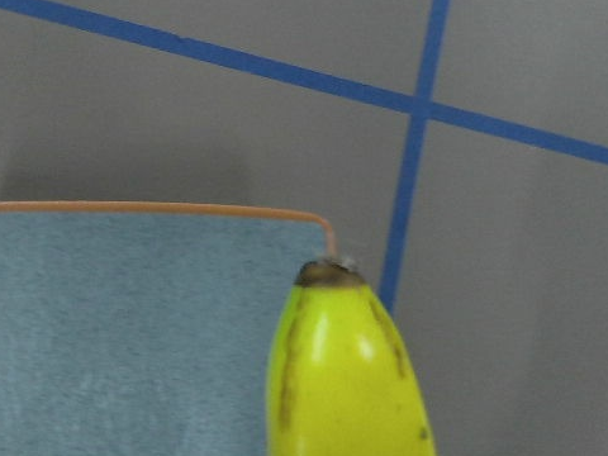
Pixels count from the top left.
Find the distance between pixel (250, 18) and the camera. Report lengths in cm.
I'd estimate 31.6 cm.

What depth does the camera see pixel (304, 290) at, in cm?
Maybe 17.2 cm.

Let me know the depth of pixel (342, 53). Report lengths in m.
Estimated at 0.325 m.

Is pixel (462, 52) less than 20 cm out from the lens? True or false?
False

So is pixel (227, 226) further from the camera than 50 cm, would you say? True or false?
False

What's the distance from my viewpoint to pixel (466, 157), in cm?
The camera is 34.1 cm from pixel (466, 157).

